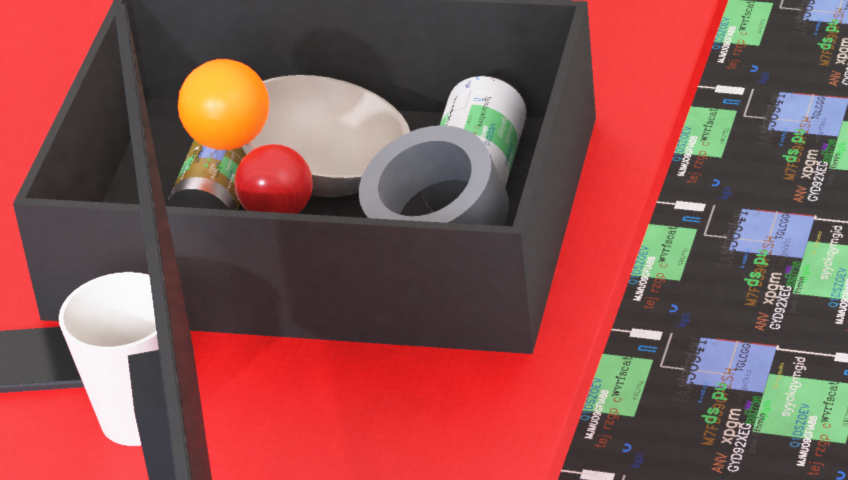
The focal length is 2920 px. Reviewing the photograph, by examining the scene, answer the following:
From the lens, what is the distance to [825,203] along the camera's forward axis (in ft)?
11.34

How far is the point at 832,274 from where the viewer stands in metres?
3.36

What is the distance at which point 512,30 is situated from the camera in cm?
241.3

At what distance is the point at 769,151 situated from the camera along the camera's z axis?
11.622 ft

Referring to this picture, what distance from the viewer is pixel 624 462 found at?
3.15 m

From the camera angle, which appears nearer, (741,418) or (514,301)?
(514,301)

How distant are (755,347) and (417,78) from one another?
926mm

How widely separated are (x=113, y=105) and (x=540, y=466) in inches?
21.18

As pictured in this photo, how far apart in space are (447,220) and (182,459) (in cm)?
64.3

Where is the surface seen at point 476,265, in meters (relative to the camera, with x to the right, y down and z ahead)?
(0.039, 0.019, 2.194)

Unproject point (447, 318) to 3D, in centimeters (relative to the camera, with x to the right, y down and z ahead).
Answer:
(1.8, 6.0, 223.5)

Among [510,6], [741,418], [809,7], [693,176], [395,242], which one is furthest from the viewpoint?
[809,7]

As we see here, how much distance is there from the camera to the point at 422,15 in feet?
7.95

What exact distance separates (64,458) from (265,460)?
0.507 ft

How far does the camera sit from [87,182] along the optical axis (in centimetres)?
239.6

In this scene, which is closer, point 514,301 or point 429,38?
point 514,301

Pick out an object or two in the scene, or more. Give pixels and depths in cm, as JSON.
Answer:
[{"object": "cup", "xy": [105, 342], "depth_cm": 221.5}]

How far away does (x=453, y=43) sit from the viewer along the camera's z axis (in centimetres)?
243.5
